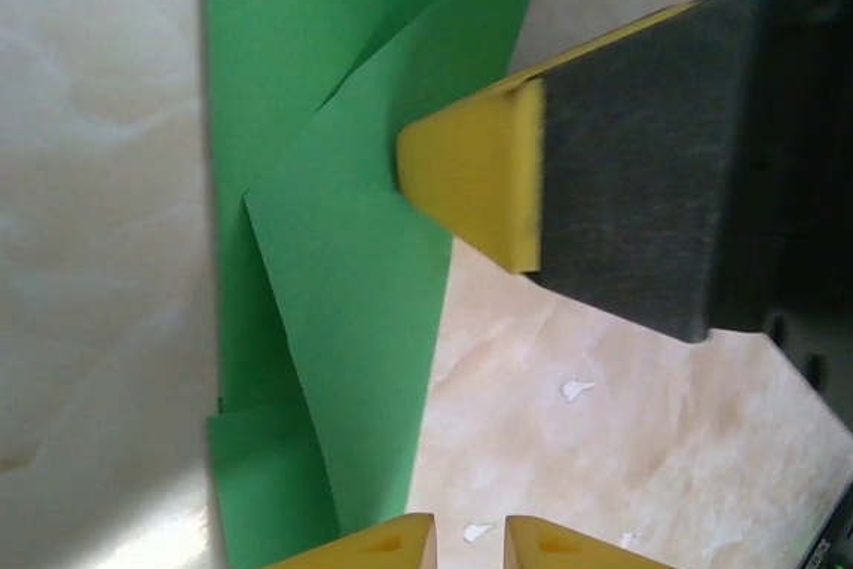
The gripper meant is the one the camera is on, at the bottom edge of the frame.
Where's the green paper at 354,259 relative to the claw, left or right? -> left
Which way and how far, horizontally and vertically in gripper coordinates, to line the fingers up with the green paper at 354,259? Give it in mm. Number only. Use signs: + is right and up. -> [-24, 32]
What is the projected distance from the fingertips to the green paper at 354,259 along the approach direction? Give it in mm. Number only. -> 46
